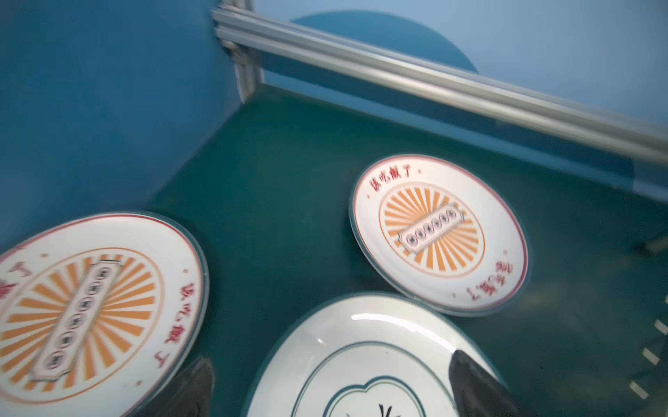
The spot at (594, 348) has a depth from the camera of 22.6 cm.
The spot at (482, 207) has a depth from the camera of 28.9 cm.
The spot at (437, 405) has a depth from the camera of 17.6 cm.
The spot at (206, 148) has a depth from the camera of 30.9 cm.
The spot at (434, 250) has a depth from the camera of 25.6 cm.
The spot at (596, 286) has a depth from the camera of 26.5 cm.
